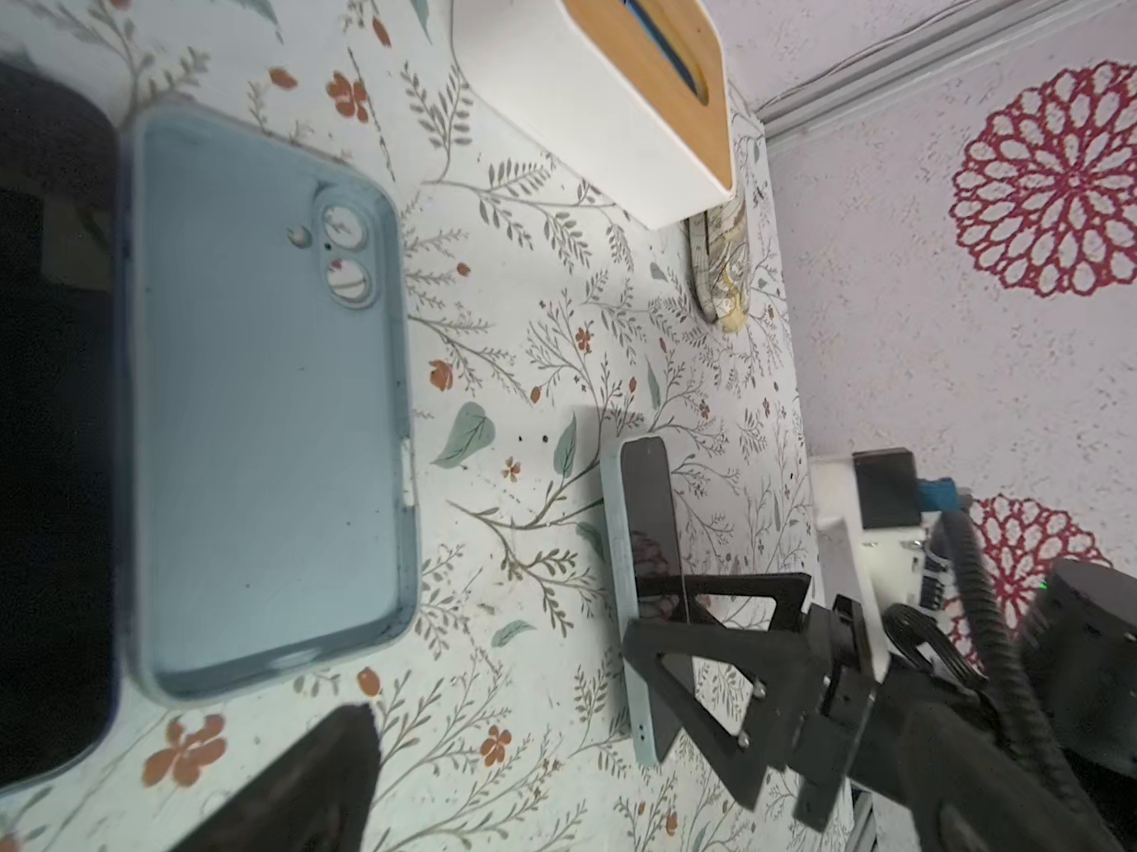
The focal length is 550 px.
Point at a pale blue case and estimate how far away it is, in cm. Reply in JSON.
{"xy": [271, 550], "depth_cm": 16.0}
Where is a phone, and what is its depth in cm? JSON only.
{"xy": [634, 470], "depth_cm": 28.7}
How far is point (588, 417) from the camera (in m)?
0.288
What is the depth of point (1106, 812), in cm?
19.7
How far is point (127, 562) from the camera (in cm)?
13.5
